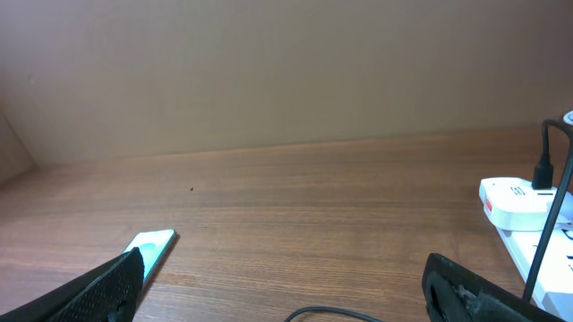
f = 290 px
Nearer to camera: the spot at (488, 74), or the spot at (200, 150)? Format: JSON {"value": "spot at (488, 74)"}
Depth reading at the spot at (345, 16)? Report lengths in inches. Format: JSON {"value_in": 19.9}
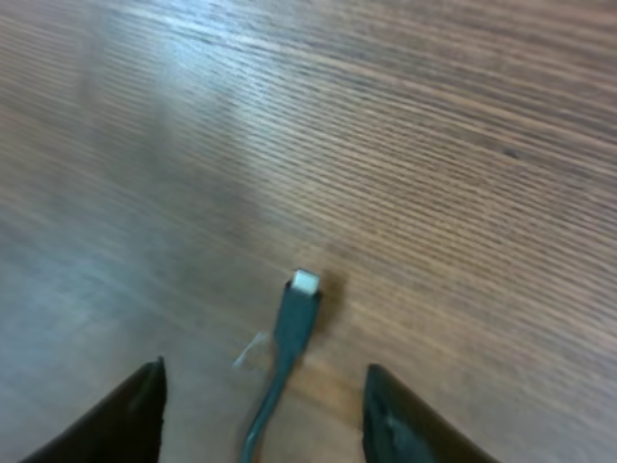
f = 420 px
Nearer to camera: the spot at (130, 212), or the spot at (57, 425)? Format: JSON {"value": "spot at (130, 212)"}
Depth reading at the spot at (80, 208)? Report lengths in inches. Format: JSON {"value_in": 6.4}
